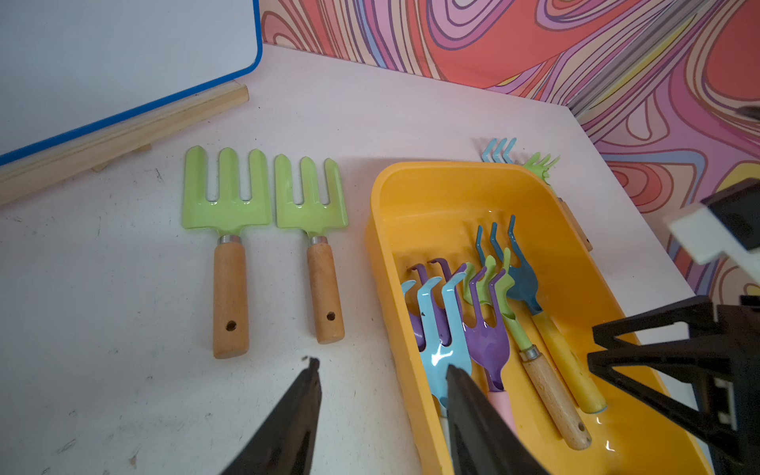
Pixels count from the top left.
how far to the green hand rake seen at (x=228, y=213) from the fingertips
20.7 cm.

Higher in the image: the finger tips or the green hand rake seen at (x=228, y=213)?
The green hand rake seen at (x=228, y=213).

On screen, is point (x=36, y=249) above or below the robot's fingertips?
Above.

